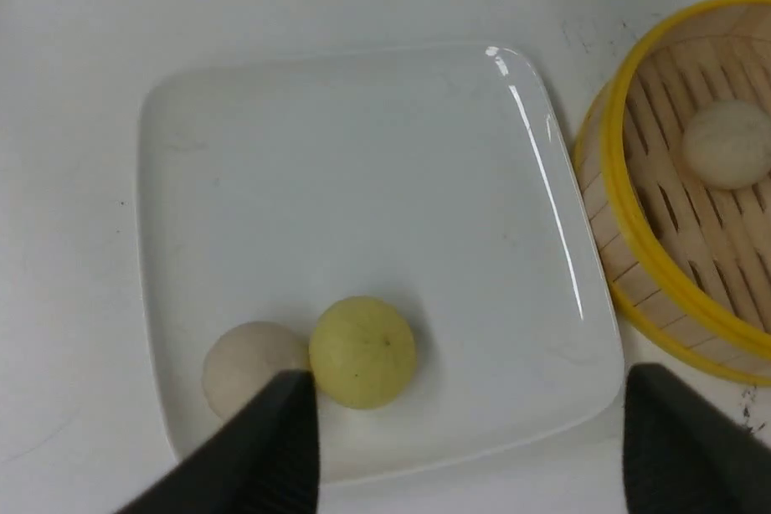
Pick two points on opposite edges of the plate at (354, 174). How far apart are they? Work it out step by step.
Real size ≈ 24.2 cm
Edge pixels: (145, 296), (585, 218)
Size in the image = sqrt((585 - 145)^2 + (296 - 218)^2) = 447 px
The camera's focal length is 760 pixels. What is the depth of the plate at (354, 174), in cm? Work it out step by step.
Depth = focal length * real size / size in the image = 760 * 24.2 / 447 = 41.1 cm
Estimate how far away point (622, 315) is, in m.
0.438
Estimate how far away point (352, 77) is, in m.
0.462
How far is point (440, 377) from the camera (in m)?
0.402
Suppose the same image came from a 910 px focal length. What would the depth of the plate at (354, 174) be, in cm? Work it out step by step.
Depth = focal length * real size / size in the image = 910 * 24.2 / 447 = 49.3 cm
